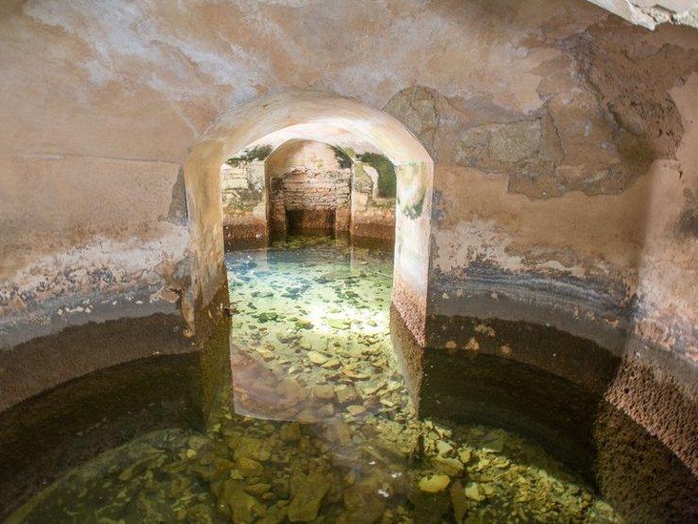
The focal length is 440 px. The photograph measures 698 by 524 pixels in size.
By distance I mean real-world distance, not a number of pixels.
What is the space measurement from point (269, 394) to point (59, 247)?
1.92 metres

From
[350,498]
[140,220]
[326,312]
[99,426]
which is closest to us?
[350,498]

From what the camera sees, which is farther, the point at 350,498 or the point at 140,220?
the point at 140,220

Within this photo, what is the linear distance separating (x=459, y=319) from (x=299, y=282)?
111 inches

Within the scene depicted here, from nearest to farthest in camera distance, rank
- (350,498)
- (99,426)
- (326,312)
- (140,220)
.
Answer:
(350,498), (99,426), (140,220), (326,312)

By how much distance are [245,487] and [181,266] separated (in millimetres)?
1790

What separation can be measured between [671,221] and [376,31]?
7.32 ft

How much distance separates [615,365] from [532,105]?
196cm

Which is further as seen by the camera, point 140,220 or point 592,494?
point 140,220

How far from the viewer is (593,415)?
3.11 meters

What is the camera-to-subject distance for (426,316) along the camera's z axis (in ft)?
12.2

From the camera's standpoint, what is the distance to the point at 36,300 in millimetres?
3075

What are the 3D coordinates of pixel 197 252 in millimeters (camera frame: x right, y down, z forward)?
(-1300, -81, 3674)

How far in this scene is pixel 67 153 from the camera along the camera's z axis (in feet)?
9.74

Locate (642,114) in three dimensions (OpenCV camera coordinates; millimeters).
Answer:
(1816, -923, 2934)

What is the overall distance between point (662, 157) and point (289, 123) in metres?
3.39

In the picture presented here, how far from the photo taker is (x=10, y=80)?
2.49 meters

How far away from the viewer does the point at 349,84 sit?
9.89ft

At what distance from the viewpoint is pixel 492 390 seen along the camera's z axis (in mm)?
3373

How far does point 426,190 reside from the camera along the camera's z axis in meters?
3.66

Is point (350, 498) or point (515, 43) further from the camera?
point (515, 43)

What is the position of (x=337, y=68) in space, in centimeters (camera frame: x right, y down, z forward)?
(-9, -128, 293)

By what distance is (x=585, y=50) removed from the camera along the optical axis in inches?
110
